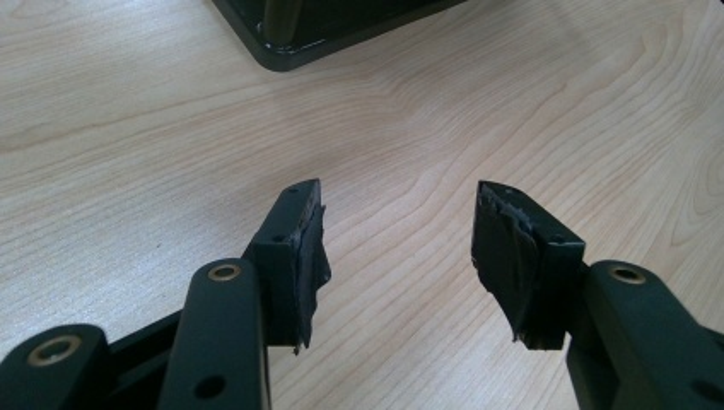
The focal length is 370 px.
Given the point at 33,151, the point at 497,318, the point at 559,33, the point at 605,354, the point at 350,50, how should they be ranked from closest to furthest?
the point at 605,354 < the point at 33,151 < the point at 497,318 < the point at 350,50 < the point at 559,33

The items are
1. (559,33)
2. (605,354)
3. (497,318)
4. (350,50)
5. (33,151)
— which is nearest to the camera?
(605,354)

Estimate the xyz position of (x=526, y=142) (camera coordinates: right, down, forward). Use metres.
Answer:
(0.103, -0.039, 0.232)

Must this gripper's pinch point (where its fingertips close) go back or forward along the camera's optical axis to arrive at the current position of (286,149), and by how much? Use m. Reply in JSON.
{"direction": "forward", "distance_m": 0.063}

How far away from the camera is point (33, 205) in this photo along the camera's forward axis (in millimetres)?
133

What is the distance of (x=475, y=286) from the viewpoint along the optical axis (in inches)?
7.21

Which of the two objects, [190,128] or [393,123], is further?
[393,123]

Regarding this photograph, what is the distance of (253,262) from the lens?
7.5 cm

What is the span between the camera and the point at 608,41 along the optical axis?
0.308 m

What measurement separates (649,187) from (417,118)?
18.2 cm

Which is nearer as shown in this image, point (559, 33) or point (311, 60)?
point (311, 60)

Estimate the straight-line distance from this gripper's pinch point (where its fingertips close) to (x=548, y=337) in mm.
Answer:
52

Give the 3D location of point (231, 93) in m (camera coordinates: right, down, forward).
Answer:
(-0.062, -0.053, 0.175)

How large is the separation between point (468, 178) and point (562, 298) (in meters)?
0.136

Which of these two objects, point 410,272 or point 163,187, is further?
point 410,272

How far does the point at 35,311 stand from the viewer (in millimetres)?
123

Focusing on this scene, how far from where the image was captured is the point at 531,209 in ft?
0.275

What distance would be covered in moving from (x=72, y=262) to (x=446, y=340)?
0.152 meters

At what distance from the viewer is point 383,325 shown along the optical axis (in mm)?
161

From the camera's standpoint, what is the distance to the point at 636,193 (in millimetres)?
250

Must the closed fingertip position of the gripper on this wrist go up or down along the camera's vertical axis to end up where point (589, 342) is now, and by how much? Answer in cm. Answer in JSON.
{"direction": "down", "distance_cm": 2.4}

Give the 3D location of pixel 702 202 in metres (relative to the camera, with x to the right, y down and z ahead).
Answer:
(0.253, -0.002, 0.273)

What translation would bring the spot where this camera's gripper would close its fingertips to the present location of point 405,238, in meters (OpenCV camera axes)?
(0.011, 0.014, 0.068)

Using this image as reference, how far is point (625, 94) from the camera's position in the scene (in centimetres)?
28.8

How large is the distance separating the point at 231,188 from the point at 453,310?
4.54 inches

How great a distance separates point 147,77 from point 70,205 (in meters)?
0.065

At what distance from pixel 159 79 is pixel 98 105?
27mm
